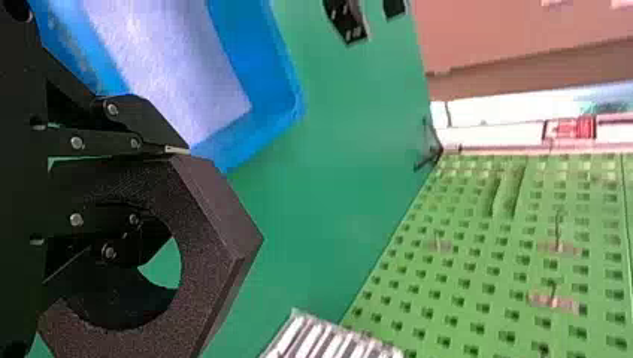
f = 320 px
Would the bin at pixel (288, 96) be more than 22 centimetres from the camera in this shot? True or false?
True
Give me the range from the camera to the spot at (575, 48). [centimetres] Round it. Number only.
191
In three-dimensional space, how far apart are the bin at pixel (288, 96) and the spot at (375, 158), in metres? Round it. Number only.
0.42
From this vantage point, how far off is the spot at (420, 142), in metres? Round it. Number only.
1.05
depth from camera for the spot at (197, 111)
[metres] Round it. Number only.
0.43
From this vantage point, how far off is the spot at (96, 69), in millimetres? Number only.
269
